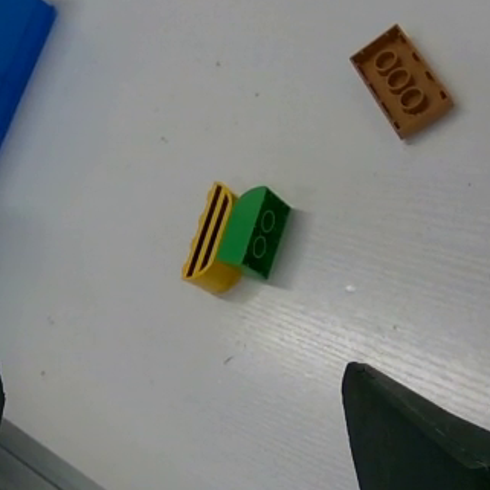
1. How far are the fingers' ends from the green brick at <261, 231>?
(a) 8 in
(b) 16 in
(c) 4 in
a
2. Is the gripper's aim off the striped yellow brick at <211, 238> by no more than 2 in?
(a) Yes
(b) No
b
3. By how much should the gripper move forward to bring its tips level with the striped yellow brick at <211, 238>?
(a) 7 in
(b) 4 in
(c) 11 in
a
4. what sideways move puts the gripper in line with the brown brick at <402, 78>?
(a) right by 5 in
(b) left by 5 in
a
5. What is the projected distance from the fingertips to the brown brick at <402, 78> along the approach direction?
(a) 15 in
(b) 24 in
(c) 9 in
c
